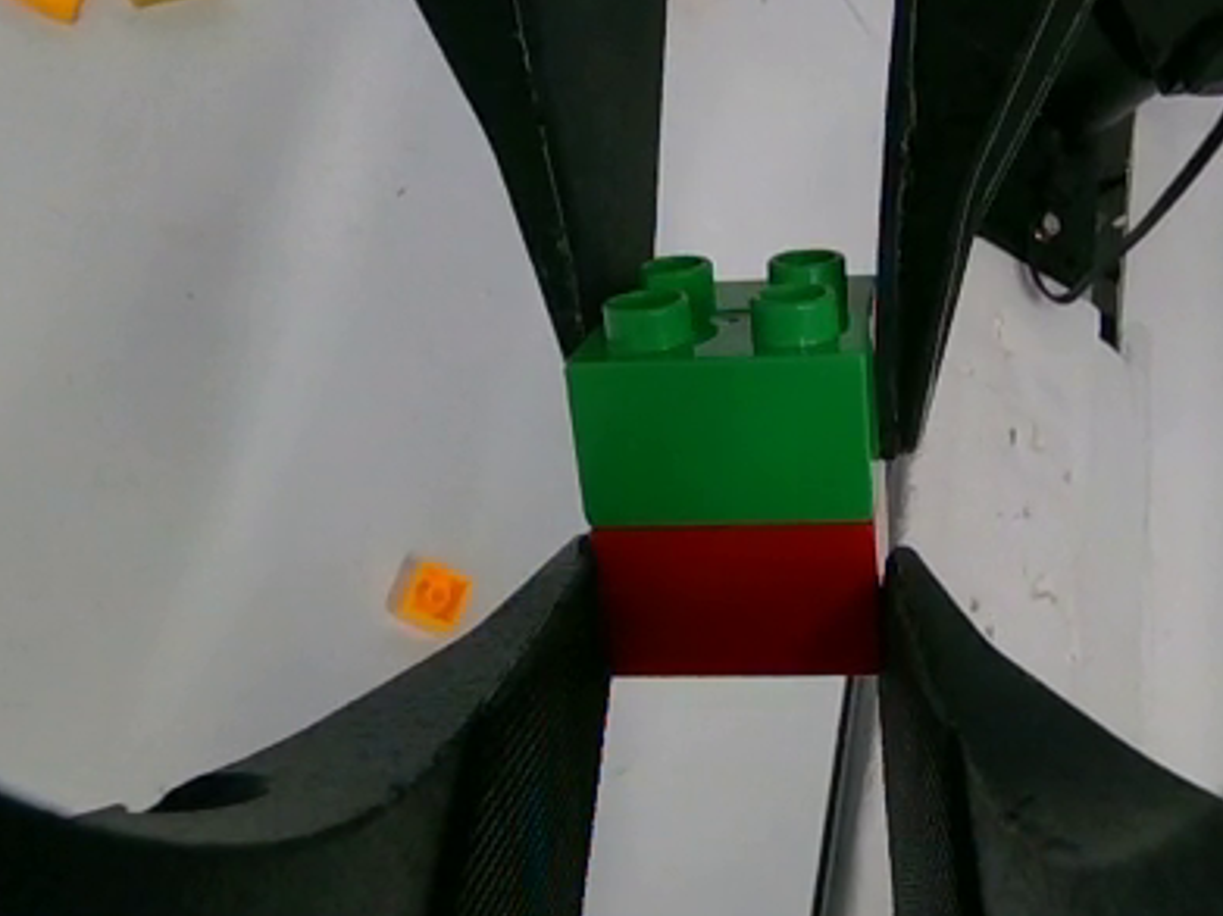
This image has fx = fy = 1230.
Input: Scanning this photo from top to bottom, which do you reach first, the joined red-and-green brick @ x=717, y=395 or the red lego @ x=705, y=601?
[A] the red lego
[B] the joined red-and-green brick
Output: B
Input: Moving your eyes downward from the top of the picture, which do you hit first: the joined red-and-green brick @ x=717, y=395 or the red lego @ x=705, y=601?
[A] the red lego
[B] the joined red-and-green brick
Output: B
